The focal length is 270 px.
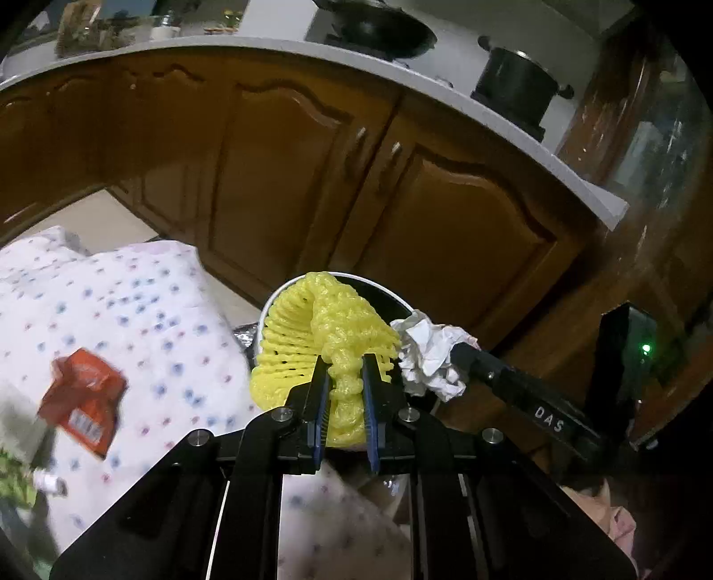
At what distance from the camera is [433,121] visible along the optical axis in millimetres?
402

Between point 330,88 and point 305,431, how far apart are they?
56.8 cm

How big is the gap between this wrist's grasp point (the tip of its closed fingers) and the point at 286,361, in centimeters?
3.1

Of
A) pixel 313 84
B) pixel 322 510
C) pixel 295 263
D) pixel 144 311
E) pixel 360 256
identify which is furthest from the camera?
pixel 295 263

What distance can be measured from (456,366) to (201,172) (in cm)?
80.2

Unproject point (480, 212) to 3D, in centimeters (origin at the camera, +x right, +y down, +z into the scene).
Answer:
(25.8, -15.4, 45.8)

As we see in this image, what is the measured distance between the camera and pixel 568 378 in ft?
1.412

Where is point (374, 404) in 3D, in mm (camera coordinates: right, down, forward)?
(10, 36, 85)

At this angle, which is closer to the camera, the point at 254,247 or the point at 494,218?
the point at 494,218

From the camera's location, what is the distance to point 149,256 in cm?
27.1

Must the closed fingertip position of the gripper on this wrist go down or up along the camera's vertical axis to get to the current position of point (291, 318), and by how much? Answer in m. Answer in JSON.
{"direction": "up", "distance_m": 0.022}

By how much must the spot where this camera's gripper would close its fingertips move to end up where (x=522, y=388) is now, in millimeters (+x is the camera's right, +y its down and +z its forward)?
(106, 21, 2)

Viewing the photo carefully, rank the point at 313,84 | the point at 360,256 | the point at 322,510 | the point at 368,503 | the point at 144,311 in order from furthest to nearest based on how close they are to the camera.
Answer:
the point at 360,256 > the point at 313,84 > the point at 144,311 > the point at 368,503 > the point at 322,510

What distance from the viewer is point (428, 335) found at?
19.9cm

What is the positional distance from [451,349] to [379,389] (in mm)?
129

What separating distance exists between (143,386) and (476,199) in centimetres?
55.8

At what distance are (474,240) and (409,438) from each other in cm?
50.6

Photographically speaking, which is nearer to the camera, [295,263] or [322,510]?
[322,510]

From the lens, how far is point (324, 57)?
37.9 centimetres

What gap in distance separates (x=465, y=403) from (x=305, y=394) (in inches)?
30.66

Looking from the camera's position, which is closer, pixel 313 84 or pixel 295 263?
pixel 313 84

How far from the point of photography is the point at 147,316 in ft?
0.736

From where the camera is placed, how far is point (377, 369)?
108 mm

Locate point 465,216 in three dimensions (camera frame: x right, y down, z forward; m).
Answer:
(0.231, -0.149, 0.475)

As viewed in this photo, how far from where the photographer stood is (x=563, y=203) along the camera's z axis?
0.370 meters

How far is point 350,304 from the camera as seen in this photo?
13.1 cm

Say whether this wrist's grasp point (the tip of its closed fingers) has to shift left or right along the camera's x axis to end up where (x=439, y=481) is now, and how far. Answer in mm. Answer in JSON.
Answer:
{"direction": "right", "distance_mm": 23}
